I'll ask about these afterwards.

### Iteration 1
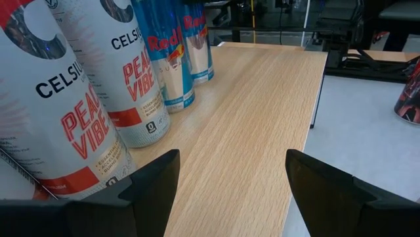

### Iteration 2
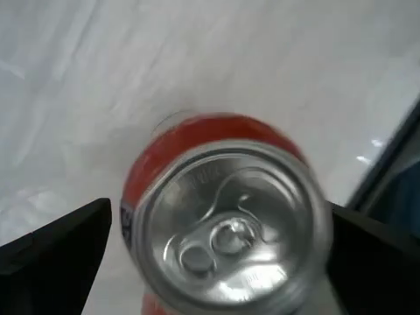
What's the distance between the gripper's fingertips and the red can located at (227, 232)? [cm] About 4.3 centimetres.
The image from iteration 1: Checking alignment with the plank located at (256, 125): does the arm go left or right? Right.
